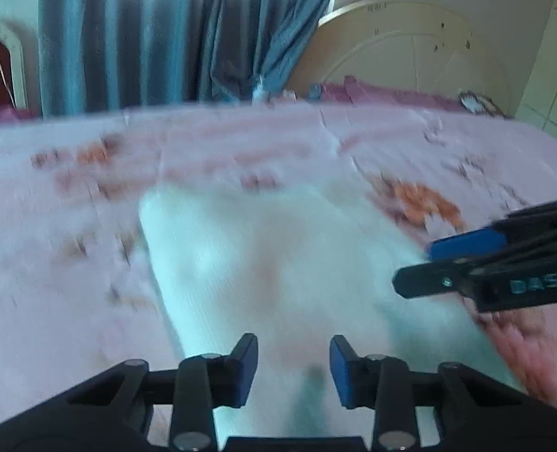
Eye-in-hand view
Along the optical axis, the cream headboard seen at (407,51) is offset behind the small white garment seen at (267,260) by 57.1 inches.
The depth of the pink flowered bedsheet seen at (24,223) is 10.3 inches.
In this image, the depth of pixel (142,370) is roughly 3.5 inches.
Between pixel (482,67) and pixel (515,124), the more distant from the lens is pixel (482,67).
